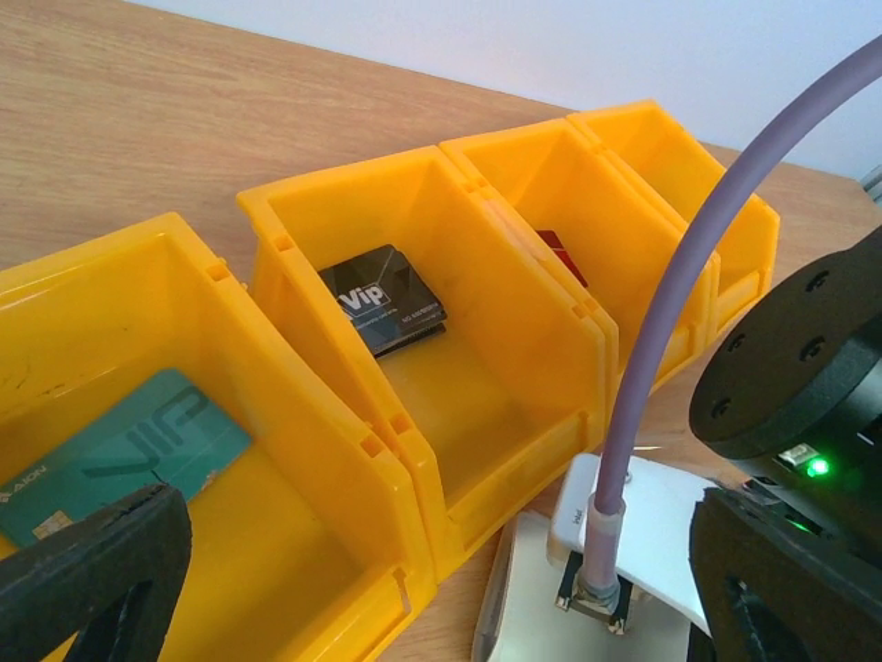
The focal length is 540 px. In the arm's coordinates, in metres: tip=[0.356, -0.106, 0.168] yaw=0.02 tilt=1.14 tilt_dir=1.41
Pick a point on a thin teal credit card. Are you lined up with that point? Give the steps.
Thin teal credit card: pixel (167, 433)
Spot straight below the gripper: (313, 623)
Gap right in the image ≈ -0.070 m
Gap up in the image ≈ 0.073 m
Image right, in the arm's axes = (cos(yaw), sin(yaw)) = (cos(0.02), sin(0.02)) = (1.000, 0.020)
Image up, in the arm's axes = (-sin(yaw), cos(yaw)) = (-0.020, 1.000)
Move = gap right × image right + gap up × image up = -0.070 × (1.000, 0.020) + 0.073 × (-0.020, 1.000) = (-0.071, 0.072) m
Target = tip + move = (0.356, -0.106) + (-0.071, 0.072) = (0.285, -0.034) m
Length of the move = √((-0.071)² + 0.072²) = 0.101 m
Lined up (within 0.02 m)? 0.101 ≥ 0.02, so no
